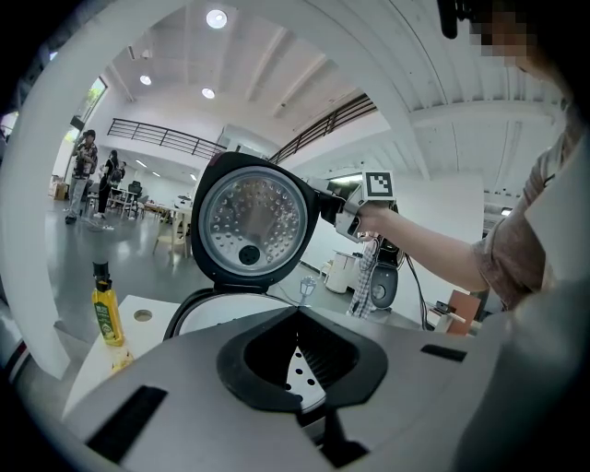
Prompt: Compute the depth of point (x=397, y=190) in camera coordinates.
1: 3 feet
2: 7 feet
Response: 2

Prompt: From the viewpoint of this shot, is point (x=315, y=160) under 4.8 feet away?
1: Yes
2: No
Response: 2

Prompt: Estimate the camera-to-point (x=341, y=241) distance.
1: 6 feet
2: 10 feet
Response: 2

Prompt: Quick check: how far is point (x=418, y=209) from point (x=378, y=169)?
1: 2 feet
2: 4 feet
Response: 2

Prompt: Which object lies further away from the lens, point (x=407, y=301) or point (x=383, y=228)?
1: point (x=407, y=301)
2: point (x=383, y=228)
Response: 1

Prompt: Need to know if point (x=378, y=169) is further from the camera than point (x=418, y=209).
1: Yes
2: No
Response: 1

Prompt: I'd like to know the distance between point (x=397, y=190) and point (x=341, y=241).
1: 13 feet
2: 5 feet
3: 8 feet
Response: 2

